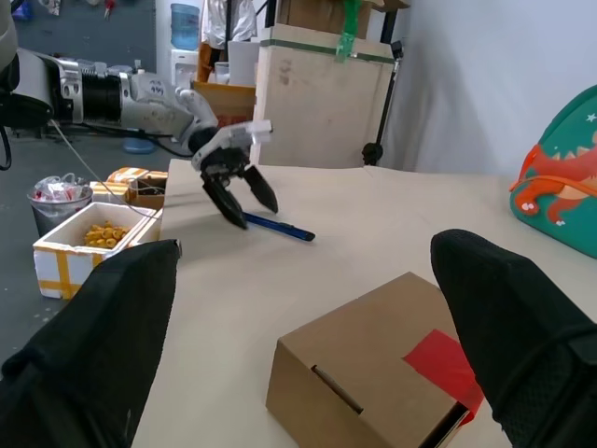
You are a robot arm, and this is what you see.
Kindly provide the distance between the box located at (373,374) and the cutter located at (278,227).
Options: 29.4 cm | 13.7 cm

29.4 cm

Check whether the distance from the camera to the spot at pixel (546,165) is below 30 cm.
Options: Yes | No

No

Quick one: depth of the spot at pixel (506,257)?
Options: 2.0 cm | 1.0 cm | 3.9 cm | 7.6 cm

7.6 cm

